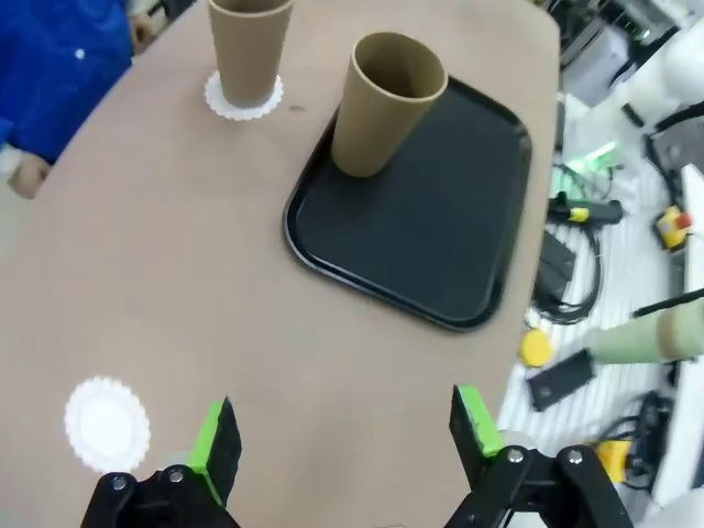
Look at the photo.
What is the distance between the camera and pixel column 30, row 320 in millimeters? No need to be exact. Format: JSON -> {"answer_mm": 325}
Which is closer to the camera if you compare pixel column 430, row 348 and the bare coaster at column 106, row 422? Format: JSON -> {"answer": "bare coaster at column 106, row 422"}
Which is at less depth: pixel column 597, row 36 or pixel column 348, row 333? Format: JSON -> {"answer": "pixel column 348, row 333"}
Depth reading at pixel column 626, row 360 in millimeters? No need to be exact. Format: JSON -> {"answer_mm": 551}
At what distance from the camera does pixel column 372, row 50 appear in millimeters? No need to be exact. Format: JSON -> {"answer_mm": 332}
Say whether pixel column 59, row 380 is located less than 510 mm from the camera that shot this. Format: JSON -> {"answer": true}
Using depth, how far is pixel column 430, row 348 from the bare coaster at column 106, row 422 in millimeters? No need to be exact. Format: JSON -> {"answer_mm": 345}
